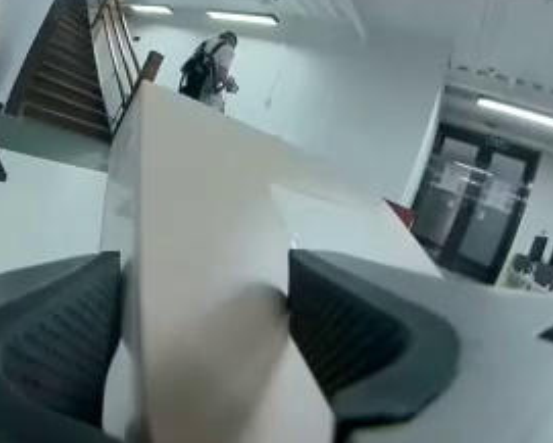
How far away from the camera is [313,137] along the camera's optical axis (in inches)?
145.84

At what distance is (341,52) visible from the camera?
3.49 m

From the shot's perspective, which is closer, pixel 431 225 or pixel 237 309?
pixel 237 309

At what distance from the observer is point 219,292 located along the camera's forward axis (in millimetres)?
108

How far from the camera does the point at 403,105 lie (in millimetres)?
3341

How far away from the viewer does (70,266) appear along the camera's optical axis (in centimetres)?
7.8

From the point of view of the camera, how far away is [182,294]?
98 mm

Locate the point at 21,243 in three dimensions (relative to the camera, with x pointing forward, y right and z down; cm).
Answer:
(34.8, -33.7, 5.8)

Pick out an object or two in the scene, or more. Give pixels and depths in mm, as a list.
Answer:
- beige sheet [190,335]: 93 mm

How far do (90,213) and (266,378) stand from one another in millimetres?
562

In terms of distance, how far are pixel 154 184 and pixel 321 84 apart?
3.93 meters

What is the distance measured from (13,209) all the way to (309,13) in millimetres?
4178

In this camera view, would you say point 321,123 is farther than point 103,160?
Yes

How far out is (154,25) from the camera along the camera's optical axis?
429.3cm

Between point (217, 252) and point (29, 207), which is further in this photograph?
point (29, 207)

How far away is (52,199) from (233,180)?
53.6 cm

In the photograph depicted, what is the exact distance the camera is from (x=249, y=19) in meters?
3.37

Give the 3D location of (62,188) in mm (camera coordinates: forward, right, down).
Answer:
(545, -434, -40)
